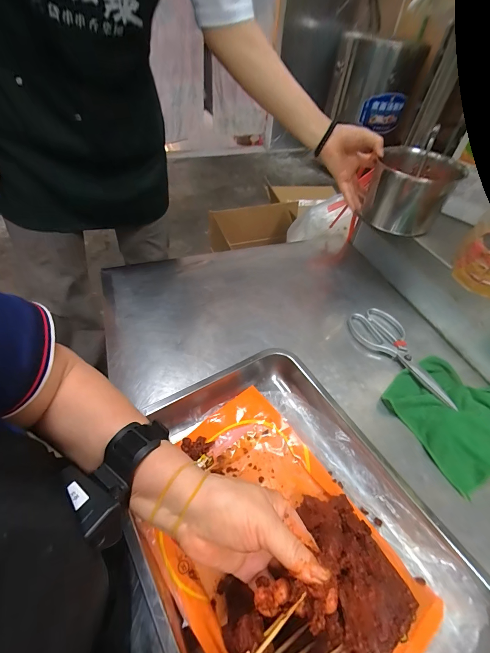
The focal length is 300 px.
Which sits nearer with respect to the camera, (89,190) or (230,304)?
(230,304)

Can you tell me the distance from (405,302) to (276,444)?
17.33 inches

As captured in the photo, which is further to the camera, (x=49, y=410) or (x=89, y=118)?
(x=89, y=118)

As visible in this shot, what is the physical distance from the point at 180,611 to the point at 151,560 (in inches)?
1.98

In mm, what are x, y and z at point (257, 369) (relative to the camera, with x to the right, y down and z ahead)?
(19, 65, 447)

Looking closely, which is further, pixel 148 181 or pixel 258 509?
pixel 148 181

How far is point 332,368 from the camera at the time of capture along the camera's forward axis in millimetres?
504

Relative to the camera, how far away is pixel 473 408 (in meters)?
0.441

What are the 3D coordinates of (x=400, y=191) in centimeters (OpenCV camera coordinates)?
(27.6, -24.0, 52.8)

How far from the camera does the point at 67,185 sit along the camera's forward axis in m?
0.695

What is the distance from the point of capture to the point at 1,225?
74.15 inches

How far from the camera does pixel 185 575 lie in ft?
0.971

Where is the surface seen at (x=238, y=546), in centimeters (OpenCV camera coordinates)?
(-0.5, 15.9, 21.5)

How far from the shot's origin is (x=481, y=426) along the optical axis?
1.441 feet

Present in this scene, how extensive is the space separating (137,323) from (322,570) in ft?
1.451

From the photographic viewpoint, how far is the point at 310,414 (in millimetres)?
399

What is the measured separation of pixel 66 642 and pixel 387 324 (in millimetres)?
576

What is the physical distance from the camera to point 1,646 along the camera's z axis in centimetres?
14.0

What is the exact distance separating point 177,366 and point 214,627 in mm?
308

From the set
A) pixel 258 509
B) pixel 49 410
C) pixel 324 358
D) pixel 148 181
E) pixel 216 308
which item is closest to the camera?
pixel 258 509

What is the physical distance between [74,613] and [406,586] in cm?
31.0

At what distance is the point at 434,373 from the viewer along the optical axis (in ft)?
1.644

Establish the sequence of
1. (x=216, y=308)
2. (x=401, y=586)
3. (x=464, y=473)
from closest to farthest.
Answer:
(x=401, y=586) < (x=464, y=473) < (x=216, y=308)
